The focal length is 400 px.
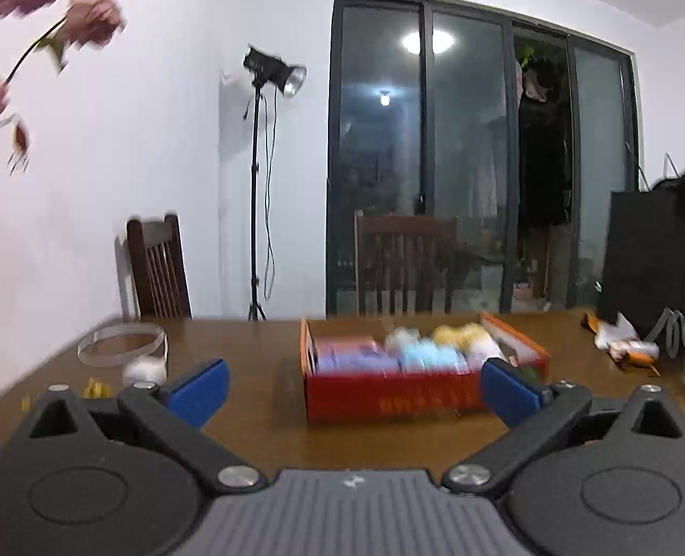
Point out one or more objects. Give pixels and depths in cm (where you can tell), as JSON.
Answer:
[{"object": "white cable coil", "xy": [122, 343]}, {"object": "brown table", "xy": [252, 351], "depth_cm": 70.0}, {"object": "black bag", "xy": [651, 256], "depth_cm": 63.6}, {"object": "yellow plush toy", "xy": [469, 337], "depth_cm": 62.1}]

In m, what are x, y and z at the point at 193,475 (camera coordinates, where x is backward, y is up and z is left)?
(-0.063, -0.037, 0.028)

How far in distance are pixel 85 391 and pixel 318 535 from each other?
58.5cm

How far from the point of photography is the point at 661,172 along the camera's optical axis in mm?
2271

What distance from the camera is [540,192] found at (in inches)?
96.91

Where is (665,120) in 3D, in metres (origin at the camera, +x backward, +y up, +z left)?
(-2.199, 1.254, -2.605)

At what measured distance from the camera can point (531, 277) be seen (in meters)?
2.620

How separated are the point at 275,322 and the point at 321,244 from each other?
4.471ft

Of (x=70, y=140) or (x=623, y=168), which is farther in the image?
(x=623, y=168)

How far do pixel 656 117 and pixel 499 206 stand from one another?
1.681 m

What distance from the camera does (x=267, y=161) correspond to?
207.9cm

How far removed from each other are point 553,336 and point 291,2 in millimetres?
2232

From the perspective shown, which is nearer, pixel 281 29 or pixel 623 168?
pixel 281 29

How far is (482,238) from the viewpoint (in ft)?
7.942

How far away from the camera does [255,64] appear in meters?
1.729

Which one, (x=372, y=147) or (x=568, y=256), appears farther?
(x=568, y=256)

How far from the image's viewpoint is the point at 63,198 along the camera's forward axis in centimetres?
63.0

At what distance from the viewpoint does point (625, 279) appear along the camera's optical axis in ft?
2.392
